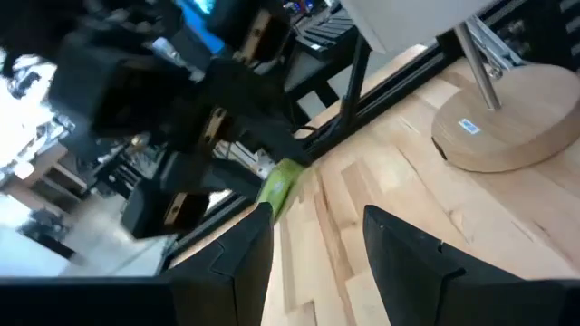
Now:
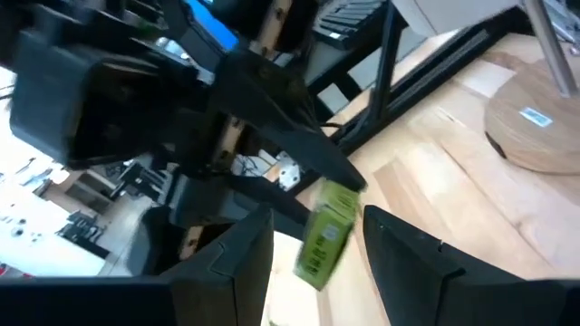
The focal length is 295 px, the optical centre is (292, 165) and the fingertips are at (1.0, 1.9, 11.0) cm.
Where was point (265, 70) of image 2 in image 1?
[244, 74]
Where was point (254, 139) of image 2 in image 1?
[232, 128]
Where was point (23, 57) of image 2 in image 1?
[63, 53]
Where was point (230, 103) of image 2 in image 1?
[215, 97]
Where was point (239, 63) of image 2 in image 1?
[224, 67]
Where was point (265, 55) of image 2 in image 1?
[244, 63]
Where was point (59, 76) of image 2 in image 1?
[91, 68]
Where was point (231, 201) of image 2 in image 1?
[211, 173]
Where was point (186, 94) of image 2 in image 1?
[181, 88]
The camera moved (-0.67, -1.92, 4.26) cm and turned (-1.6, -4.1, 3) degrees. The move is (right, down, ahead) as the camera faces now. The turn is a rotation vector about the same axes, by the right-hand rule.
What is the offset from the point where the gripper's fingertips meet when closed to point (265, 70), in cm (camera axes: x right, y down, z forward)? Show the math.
Match in image 1: (244, 74)
Lens distortion: small
With the camera's turn undone = (244, 74) rotated by (1.6, 4.1, -3) degrees = (260, 68)
Parallax in x = 260 - 265 = -5 px, too small to triangulate
Depth ≈ 14.1 cm
Right of the camera = (x - centre x) × depth / focal length = (265 - 292) × 14.1 / 295 = -1.3 cm
Down from the camera = (y - centre y) × depth / focal length = (70 - 165) × 14.1 / 295 = -4.5 cm
Offset = (right, down, depth) - fingertips = (-1.3, -4.5, 14.1) - (1.0, 1.9, 11.0) = (-2.3, -6.4, 3.1) cm
Would the fingertips close on that exact spot? no
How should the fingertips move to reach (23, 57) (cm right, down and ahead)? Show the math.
Match in image 1: (63, 53)
Lens distortion: small
With the camera's turn undone = (63, 53) rotated by (1.6, 4.1, -3) degrees = (88, 61)
Parallax in x = 88 - 23 = 65 px
Pixels from centre = 88 - 292 = -204 px
Depth = (focal length × move right - pixels from centre × move ahead) / parallax = (295 × (-0.67) - (-204) × 4.26) / 65 = (-197.65 - (-869.04)) / 65 = 671.39 / 65 = 10.3 cm
Right of the camera = (x - centre x) × depth / focal length = (23 - 292) × 10.3 / 295 = -9.4 cm
Down from the camera = (y - centre y) × depth / focal length = (57 - 165) × 10.3 / 295 = -3.8 cm
Offset = (right, down, depth) - fingertips = (-9.4, -3.8, 10.3) - (1.0, 1.9, 11.0) = (-10.4, -5.7, -0.7) cm
Would the fingertips close on that exact spot? no
